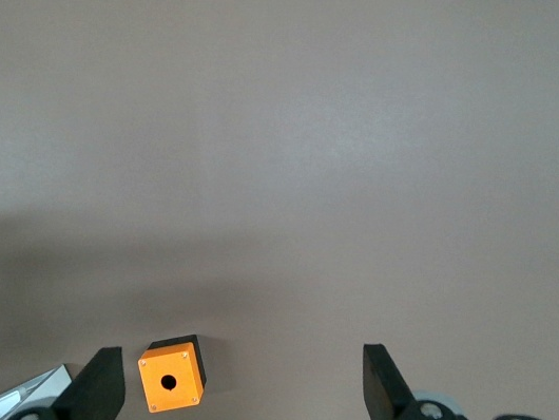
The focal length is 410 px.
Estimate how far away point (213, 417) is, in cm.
62.9
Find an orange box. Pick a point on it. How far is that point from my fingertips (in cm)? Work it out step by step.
Where the fingertips would meet: pixel (243, 352), depth ~ 16.4 cm
Orange box: pixel (170, 366), depth ~ 55.8 cm
Ahead = object depth - fingertip depth = 55.8 - 16.4 = 39.4 cm
Right of the fingertips ~ -12.7 cm
Down from the fingertips ~ 16.3 cm
Straight-line distance = sqrt(ahead**2 + right**2 + down**2) = sqrt(39.4**2 + (-12.7)**2 + 16.3**2) = 44.5 cm
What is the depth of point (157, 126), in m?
0.59
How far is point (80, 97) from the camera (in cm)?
59.3
